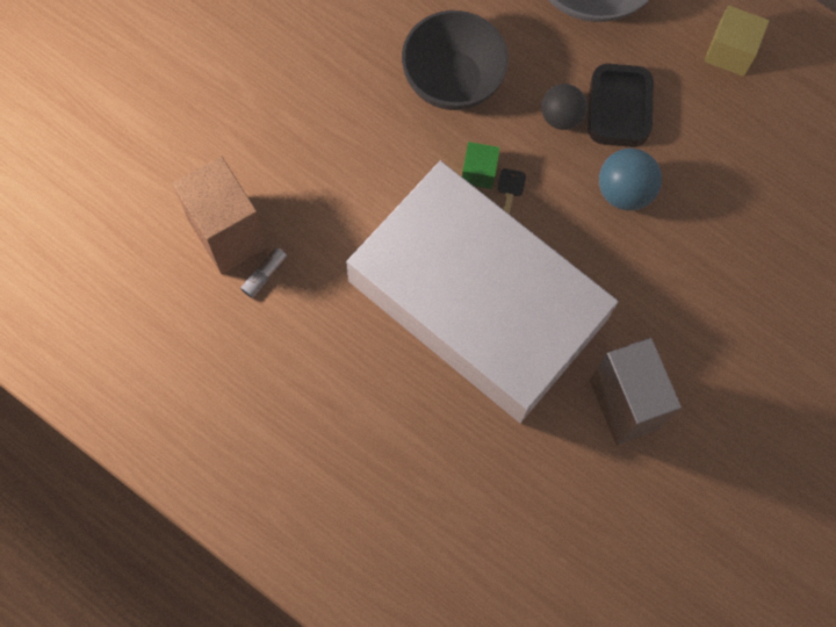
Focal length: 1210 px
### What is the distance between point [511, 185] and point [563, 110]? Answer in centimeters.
8.3 cm

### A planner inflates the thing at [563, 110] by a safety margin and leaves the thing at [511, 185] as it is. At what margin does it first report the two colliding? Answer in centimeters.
5.1 cm

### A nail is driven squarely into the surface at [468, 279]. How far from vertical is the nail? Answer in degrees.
0 degrees

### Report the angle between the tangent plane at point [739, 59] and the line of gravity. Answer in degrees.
0 degrees

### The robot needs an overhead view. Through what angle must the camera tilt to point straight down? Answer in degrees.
17 degrees

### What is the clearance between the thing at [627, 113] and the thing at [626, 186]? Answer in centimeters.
1.9 cm

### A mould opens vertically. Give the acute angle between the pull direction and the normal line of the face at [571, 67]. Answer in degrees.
0 degrees

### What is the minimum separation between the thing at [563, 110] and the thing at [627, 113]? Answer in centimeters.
0.5 cm

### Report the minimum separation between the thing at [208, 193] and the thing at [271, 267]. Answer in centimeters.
0.8 cm

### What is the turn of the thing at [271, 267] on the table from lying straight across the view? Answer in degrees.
52 degrees

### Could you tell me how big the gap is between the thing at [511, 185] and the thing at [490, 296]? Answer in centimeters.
0.9 cm

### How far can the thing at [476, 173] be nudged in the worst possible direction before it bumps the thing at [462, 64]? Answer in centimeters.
3.2 cm

